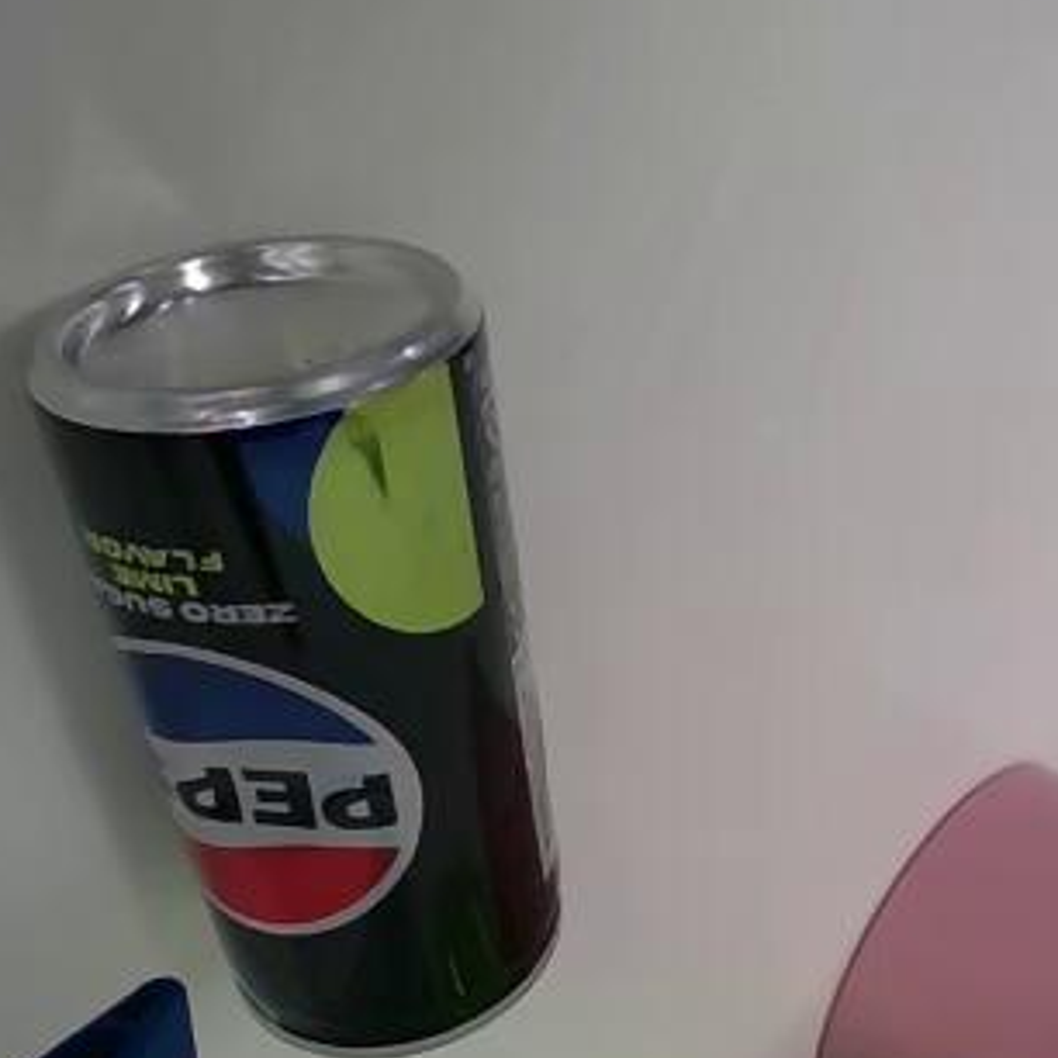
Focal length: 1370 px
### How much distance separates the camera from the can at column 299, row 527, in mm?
Approx. 146 mm

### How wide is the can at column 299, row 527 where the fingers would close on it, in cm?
Approx. 4.8 cm

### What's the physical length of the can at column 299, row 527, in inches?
Approx. 4.5 in

